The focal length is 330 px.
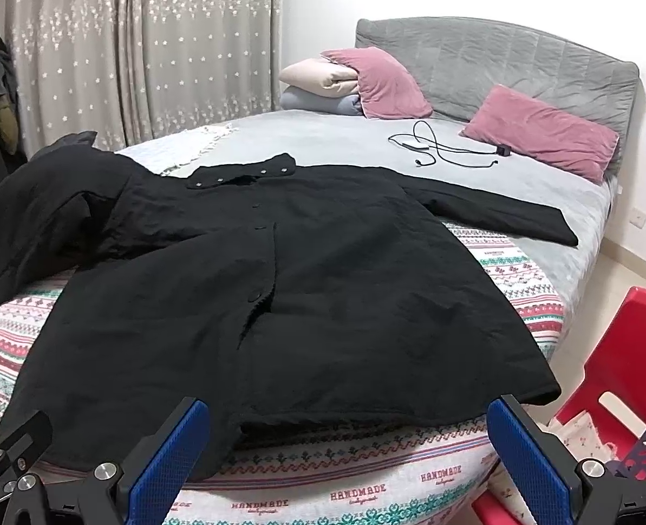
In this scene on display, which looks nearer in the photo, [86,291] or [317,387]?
[317,387]

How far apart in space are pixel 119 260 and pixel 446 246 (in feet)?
1.529

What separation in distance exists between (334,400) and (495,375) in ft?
0.482

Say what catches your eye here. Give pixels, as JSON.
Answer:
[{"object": "black cable", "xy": [435, 150]}]

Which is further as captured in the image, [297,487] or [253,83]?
[253,83]

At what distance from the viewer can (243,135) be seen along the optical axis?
48.71 inches

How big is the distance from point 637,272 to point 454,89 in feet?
4.593

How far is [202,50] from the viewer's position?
6.719ft

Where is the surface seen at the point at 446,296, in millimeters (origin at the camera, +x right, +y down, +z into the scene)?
(136, 36, 351)

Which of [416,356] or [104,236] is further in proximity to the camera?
[104,236]

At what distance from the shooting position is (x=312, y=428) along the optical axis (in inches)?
8.27

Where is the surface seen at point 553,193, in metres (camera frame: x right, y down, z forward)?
(0.643, -0.218, 0.774)

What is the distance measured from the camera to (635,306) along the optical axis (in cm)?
28.0

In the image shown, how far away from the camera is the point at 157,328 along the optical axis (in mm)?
299

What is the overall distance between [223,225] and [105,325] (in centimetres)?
23.4

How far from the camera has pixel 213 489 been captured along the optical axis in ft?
0.588

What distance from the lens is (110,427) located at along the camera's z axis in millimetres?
203

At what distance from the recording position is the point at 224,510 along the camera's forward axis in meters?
0.167
